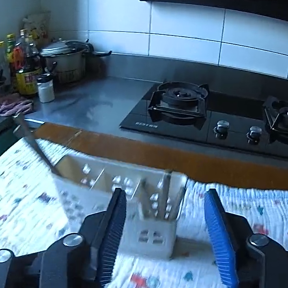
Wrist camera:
Range to pixel <98, 35>?
(a) 1122 millimetres
(b) 428 millimetres
(c) 693 millimetres
=> a
Estimate depth: pixel <267, 105>.
(a) 2487 millimetres
(b) 852 millimetres
(c) 1456 millimetres
=> b
What's the distance from my viewpoint to pixel <77, 83>?
(a) 383 millimetres
(b) 773 millimetres
(c) 544 millimetres
(d) 1099 millimetres
=> d
What's the as-the-crow-flies distance from pixel <267, 105> to pixel <260, 120>?
(a) 48 millimetres
(b) 79 millimetres
(c) 131 millimetres
(d) 29 millimetres
=> b
Please report how much more distance separates the camera from pixel <130, 63> than from pixel <206, 8>.
(a) 75 millimetres
(b) 156 millimetres
(c) 108 millimetres
(d) 224 millimetres
=> d
What depth does the camera see pixel <260, 120> at?
(a) 433 millimetres
(b) 833 millimetres
=> b
Looking at this photo, what's the depth of pixel <27, 20>?
(a) 1809 millimetres
(b) 3174 millimetres
(c) 1031 millimetres
(d) 588 millimetres
=> c
